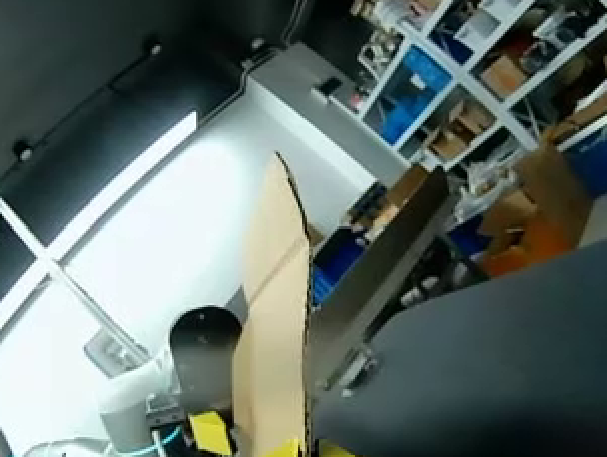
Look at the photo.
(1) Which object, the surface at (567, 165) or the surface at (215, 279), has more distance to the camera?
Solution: surface at (215, 279)
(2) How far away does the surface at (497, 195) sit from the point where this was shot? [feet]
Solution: 8.1
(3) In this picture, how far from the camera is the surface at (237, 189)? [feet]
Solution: 12.1
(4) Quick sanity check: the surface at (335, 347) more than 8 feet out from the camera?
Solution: No.
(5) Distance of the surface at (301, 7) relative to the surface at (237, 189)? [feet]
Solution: 6.1
